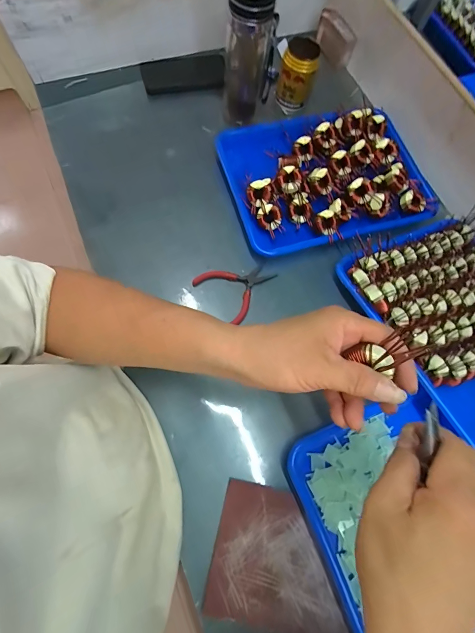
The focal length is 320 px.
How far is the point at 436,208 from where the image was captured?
528 mm

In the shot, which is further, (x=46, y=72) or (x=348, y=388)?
(x=46, y=72)

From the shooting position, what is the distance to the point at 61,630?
0.224 meters

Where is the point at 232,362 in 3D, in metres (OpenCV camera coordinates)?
(-0.004, 0.037, 0.256)

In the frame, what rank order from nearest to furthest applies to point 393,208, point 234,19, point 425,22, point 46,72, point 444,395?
point 444,395
point 234,19
point 393,208
point 46,72
point 425,22

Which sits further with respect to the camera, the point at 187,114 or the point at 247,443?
the point at 187,114

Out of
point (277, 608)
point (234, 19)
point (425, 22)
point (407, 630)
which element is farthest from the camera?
point (425, 22)

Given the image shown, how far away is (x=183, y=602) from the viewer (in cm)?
46.5

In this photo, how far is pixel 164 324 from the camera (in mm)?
282

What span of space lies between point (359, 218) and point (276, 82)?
13.68 inches

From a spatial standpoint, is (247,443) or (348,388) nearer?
(348,388)

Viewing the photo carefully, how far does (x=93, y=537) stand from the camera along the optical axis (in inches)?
11.06

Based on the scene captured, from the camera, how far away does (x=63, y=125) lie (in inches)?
22.85

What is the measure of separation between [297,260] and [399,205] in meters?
0.207

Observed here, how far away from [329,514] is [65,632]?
0.924 ft

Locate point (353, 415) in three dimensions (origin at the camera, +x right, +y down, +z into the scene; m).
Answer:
(0.095, 0.081, 0.261)

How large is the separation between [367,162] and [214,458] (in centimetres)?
53.6

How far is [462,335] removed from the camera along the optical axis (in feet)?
1.416

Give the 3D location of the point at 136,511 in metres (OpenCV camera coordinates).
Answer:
(-0.104, 0.201, 0.327)

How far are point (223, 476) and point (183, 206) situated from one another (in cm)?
45.6

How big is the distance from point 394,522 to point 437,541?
0.025m

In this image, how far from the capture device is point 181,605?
46.1 centimetres

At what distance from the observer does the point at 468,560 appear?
0.181 metres
